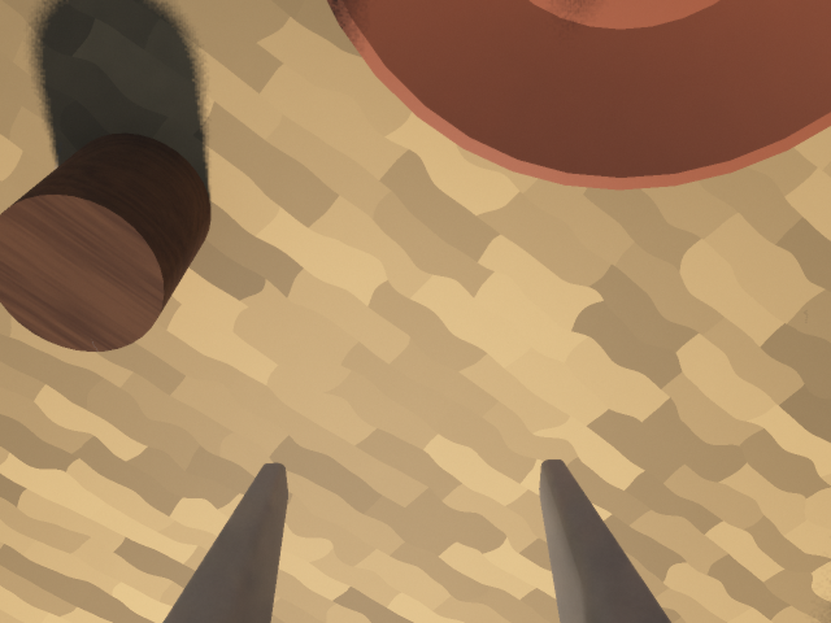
Do you need to move left to be aligned with the cylinder? -> Yes.
Still short of the cylinder after the jaws advance 0.12 metres straight ahead? -> No.
How should I move — left/right, up/down — so the gripper aims at the spot at pixel (525, 566)? A rough figure will do. -> 0.04 metres to the right, 0.12 metres down.
How much more must the gripper move forward for its fingers to be level with the spot at pixel (356, 166)? A rough figure will do. -> 0.09 metres.
Does the direction the gripper faces take it within 0.016 metres of the spot at pixel (356, 166)? -> No.
sideways move needed to align with the spot at pixel (688, 380)? A rough figure will do. -> 0.08 metres to the right.
Project the fingertip-to-spot at pixel (525, 566) vector onto the approach axis: how long is it? A rough figure will do. -> 0.09 metres.
How far vertically does the cylinder sit from the gripper's forward line, in the gripper's own frame? A rough figure will do. -> 0.03 metres up.
